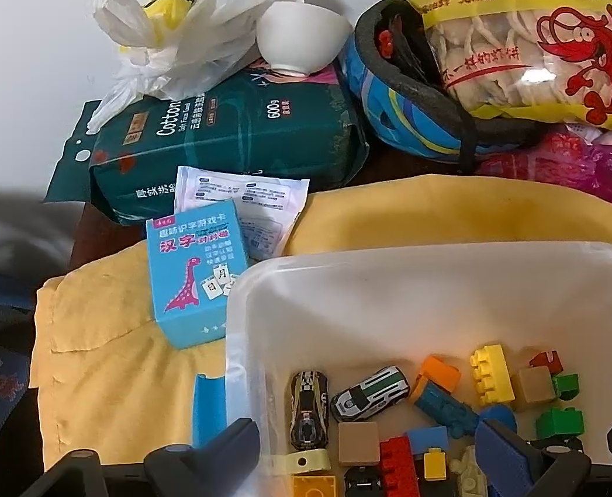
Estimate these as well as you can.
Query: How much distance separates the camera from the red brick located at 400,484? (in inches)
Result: 10.5
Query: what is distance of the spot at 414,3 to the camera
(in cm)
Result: 42.5
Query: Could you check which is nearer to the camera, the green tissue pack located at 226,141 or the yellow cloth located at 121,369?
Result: yellow cloth
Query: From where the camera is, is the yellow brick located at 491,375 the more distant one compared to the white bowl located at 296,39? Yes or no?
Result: no
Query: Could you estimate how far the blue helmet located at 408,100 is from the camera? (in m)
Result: 0.383
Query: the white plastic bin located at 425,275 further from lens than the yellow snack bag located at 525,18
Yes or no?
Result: no
